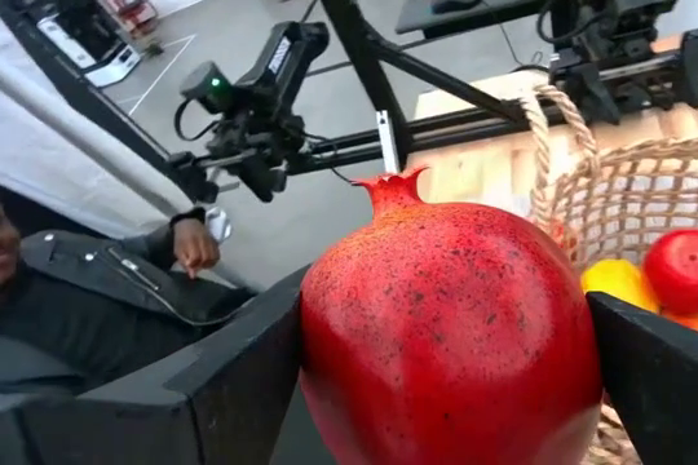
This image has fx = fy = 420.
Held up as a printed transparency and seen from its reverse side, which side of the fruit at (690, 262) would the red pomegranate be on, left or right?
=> right
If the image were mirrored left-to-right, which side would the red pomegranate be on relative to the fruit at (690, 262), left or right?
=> right
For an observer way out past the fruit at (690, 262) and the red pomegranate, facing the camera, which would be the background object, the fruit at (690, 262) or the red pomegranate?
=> the red pomegranate
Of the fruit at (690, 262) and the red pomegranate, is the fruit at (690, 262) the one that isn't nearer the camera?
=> yes
